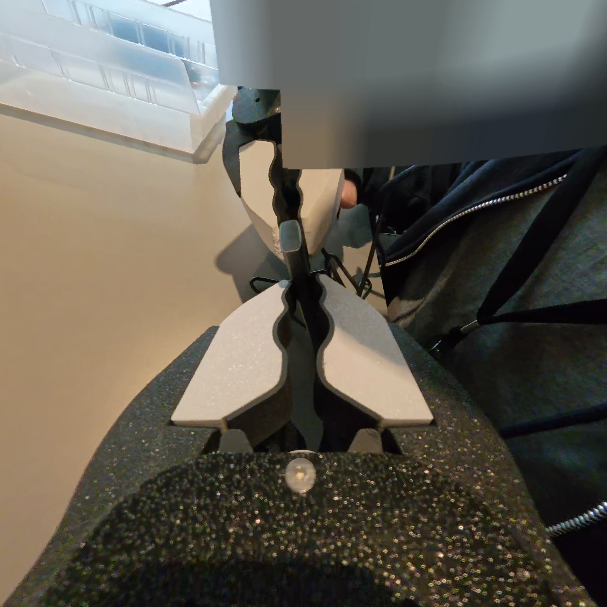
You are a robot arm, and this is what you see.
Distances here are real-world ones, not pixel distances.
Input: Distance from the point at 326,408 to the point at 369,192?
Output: approx. 295 millimeters
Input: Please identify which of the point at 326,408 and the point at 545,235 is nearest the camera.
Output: the point at 326,408
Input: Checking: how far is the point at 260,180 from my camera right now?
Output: approx. 159 millimeters
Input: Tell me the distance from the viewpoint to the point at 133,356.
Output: approx. 186 millimeters
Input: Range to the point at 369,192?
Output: approx. 306 millimeters
